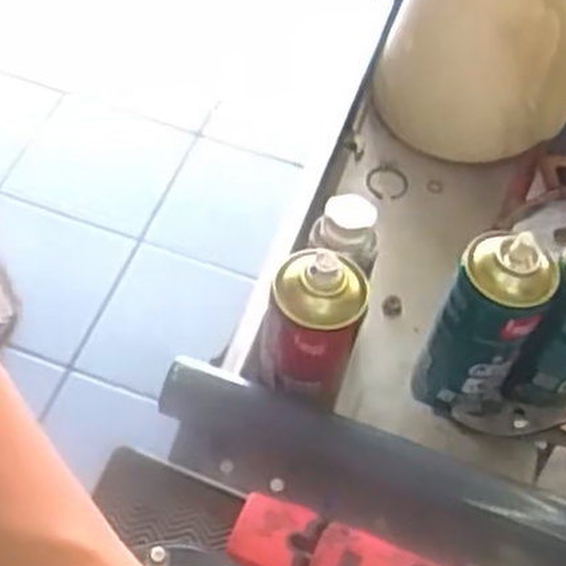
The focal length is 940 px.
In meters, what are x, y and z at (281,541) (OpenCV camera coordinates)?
(-0.001, 0.151, 0.545)

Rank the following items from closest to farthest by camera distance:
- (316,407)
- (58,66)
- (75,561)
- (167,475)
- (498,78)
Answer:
(75,561), (167,475), (316,407), (498,78), (58,66)

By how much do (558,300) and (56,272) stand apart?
1162 mm

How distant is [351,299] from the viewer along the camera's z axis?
0.597 metres

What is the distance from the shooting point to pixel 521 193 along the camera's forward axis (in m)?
0.883

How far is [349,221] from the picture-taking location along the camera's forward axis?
0.680 metres

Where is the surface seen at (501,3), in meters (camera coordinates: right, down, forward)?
(0.176, -0.227, 0.782)

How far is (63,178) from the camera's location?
198.5cm

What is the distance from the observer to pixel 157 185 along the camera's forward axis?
1.995m

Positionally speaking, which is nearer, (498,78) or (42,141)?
(498,78)

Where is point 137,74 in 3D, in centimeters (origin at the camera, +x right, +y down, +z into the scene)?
(-31.2, -44.6, 200.1)

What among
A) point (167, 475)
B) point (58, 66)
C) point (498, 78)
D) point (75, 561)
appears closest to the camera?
point (75, 561)

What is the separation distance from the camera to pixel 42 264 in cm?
166.0

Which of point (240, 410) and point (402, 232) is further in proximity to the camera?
point (402, 232)

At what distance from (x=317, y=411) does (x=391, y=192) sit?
29.9 cm

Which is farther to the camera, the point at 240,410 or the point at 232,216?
the point at 232,216

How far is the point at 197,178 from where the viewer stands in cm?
199.6

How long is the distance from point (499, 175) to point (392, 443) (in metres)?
0.344

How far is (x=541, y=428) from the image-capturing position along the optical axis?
27.19 inches

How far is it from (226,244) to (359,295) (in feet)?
4.706

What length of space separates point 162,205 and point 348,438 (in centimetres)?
140.1

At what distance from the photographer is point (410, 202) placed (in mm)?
873

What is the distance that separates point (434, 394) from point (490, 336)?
90mm
